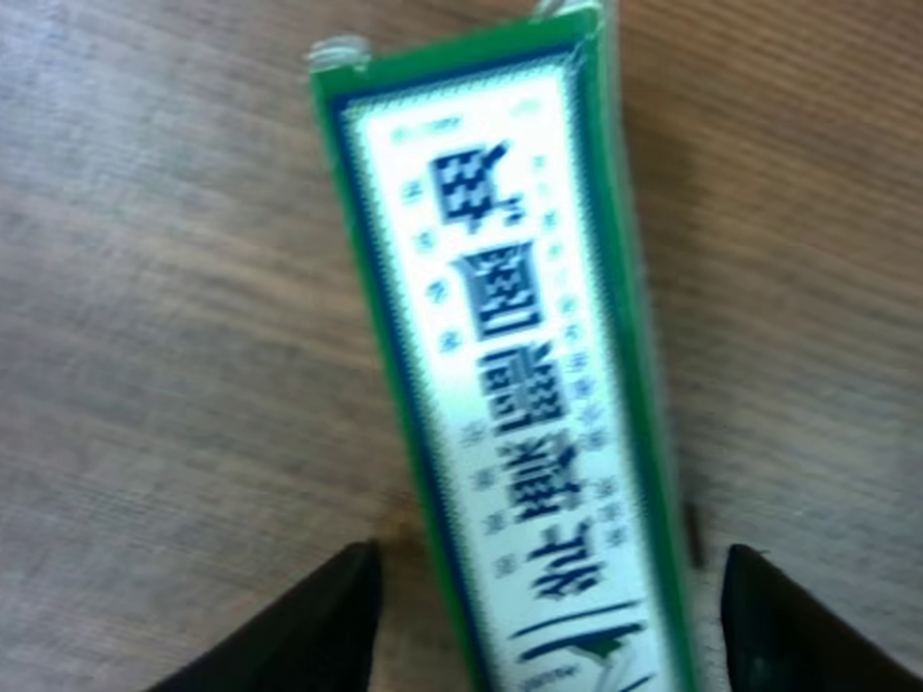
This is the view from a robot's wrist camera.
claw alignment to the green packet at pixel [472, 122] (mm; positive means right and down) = (-8, -65)
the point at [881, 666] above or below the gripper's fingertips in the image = below
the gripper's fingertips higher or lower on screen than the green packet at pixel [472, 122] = lower
